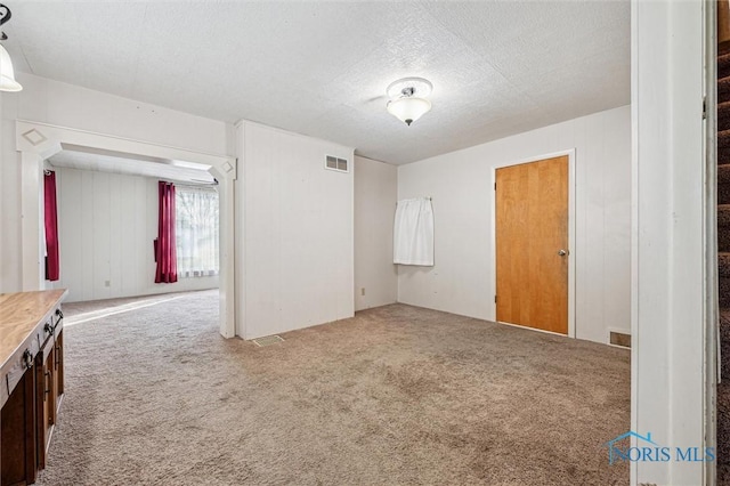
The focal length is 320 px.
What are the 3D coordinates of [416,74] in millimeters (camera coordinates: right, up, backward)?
(413, 1340, -2541)

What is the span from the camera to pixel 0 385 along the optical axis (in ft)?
3.12

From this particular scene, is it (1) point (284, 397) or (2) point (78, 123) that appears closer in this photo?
(1) point (284, 397)

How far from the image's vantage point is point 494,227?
4.24 meters

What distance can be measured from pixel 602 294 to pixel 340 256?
10.0 feet

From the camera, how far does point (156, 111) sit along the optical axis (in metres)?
3.15

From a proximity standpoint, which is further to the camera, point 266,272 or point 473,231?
point 473,231

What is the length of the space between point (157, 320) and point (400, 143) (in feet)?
13.6

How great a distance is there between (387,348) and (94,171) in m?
6.29

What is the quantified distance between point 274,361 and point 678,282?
112 inches

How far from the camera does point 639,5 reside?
758 millimetres

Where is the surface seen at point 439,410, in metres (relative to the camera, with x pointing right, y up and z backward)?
(0.48, -1.08, -2.07)

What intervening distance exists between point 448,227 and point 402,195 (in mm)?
1121

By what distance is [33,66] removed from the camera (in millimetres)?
2426

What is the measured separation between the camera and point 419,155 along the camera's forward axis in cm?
495

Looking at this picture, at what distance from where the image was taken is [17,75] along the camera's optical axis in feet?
8.23

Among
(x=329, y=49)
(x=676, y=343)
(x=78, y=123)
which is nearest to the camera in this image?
(x=676, y=343)

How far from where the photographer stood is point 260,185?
3648 mm

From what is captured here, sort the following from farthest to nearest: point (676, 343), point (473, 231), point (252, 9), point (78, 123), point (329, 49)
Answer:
point (473, 231) → point (78, 123) → point (329, 49) → point (252, 9) → point (676, 343)

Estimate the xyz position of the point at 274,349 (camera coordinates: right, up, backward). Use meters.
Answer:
(-0.91, -1.07, -3.20)

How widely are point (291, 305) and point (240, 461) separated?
235cm

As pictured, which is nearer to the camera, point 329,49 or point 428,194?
point 329,49

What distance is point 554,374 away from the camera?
2598 millimetres
